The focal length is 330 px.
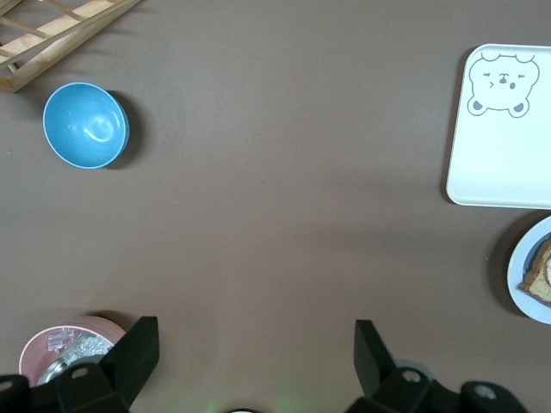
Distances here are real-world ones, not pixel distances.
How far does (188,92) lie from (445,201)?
0.491 m

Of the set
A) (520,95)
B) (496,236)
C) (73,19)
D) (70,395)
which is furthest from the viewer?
(496,236)

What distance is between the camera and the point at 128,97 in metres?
0.569

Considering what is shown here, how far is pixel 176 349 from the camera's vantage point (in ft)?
2.185

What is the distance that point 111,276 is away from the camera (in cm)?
63.6

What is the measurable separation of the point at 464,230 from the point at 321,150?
0.303m

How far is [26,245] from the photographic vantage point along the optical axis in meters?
0.626

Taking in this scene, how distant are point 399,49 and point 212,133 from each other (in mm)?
343

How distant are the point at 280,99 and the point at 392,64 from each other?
19.5cm

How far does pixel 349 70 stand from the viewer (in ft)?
1.824

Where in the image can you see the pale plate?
(516,273)

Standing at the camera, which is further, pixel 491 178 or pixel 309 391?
pixel 309 391

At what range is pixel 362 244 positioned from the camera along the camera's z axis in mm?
617

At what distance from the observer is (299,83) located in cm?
56.1

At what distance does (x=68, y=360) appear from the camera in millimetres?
614

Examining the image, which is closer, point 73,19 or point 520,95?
point 73,19

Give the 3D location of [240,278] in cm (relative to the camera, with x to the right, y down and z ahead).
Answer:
(-7.1, 12.9, 63.3)

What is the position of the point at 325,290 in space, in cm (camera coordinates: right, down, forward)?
(8.9, 15.3, 63.6)
